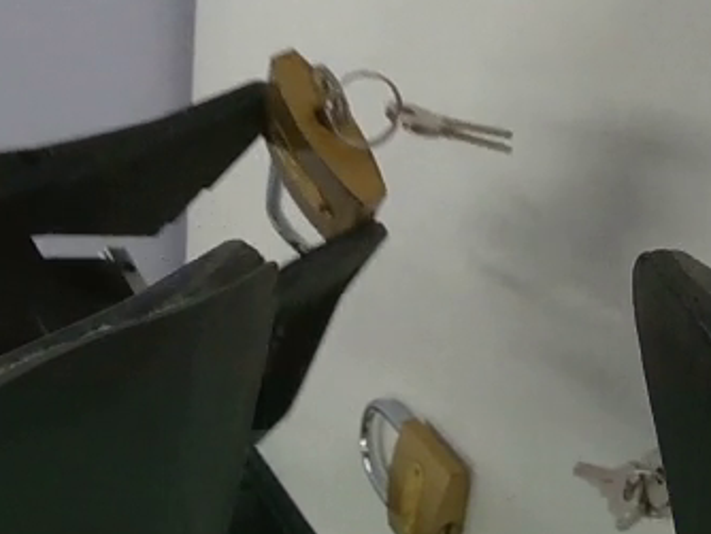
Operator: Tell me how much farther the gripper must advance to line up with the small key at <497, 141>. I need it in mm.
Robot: about 174mm
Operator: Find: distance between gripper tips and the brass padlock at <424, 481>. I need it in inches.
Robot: about 12.1in
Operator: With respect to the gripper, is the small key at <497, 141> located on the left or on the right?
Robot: right
